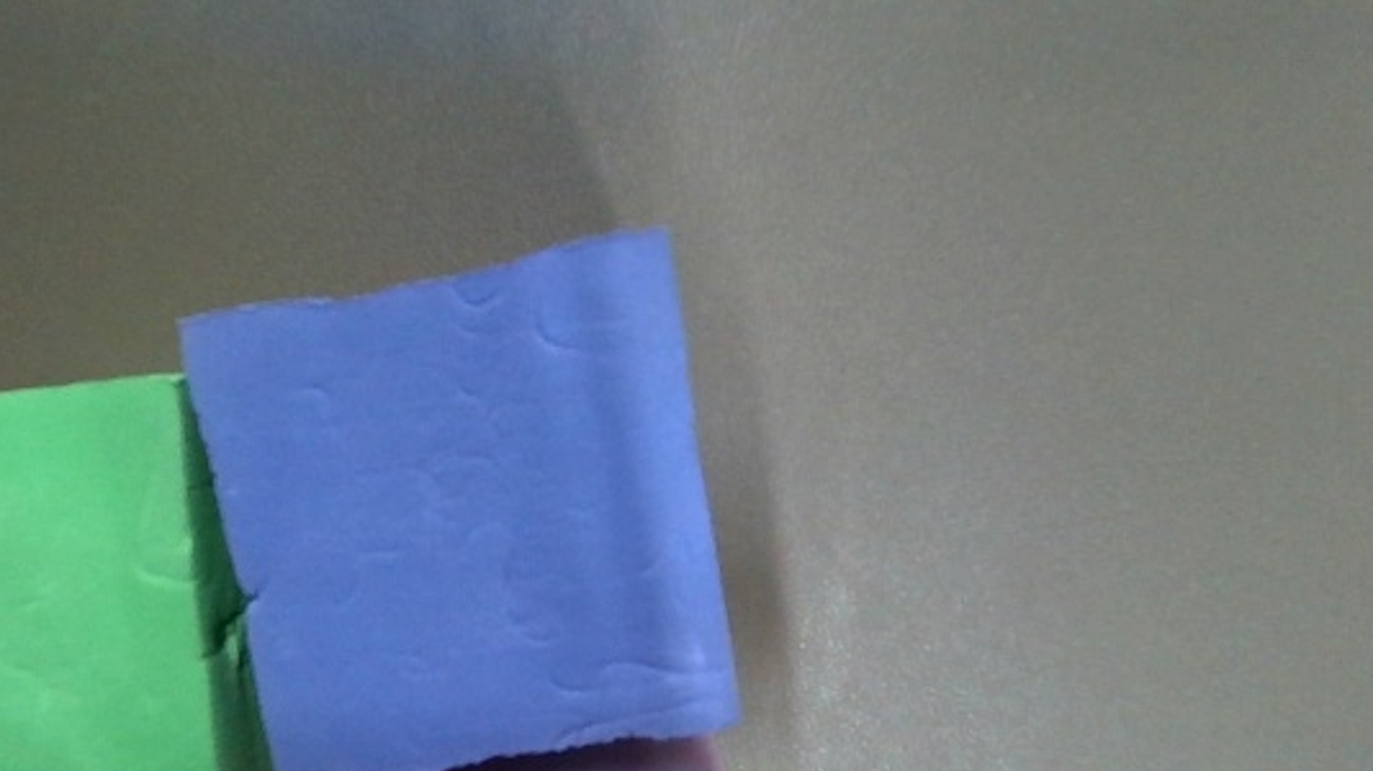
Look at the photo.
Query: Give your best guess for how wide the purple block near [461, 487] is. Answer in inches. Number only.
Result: 2.2
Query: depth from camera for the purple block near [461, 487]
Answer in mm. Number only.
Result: 118
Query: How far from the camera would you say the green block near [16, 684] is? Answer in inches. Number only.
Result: 4.5
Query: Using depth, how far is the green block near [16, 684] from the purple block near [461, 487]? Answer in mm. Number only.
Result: 56
